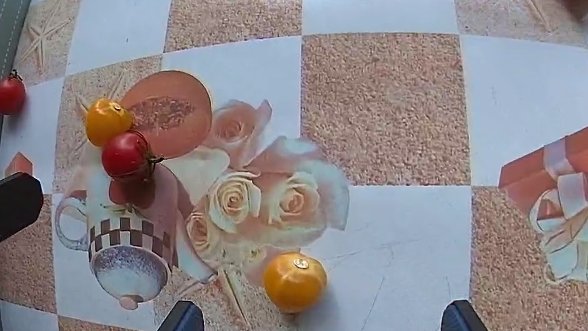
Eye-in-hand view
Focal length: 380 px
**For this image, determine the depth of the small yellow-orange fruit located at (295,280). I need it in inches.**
It's 5.0 in away.

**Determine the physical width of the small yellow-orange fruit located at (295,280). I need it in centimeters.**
It's about 2.2 cm across.

